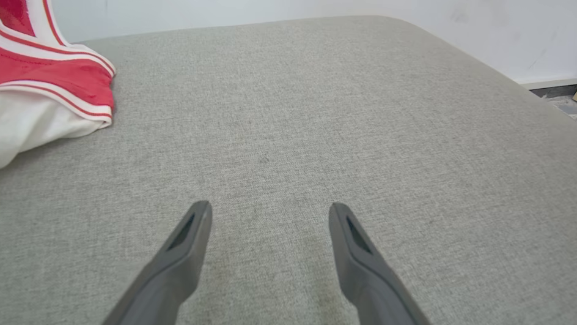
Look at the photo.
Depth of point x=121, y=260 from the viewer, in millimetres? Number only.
133
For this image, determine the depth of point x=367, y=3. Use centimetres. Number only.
61.7
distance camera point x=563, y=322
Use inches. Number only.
5.2
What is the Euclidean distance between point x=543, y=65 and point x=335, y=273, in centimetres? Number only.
106.3
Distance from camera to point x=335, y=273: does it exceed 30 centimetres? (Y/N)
N.
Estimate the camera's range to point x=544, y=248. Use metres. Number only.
0.156
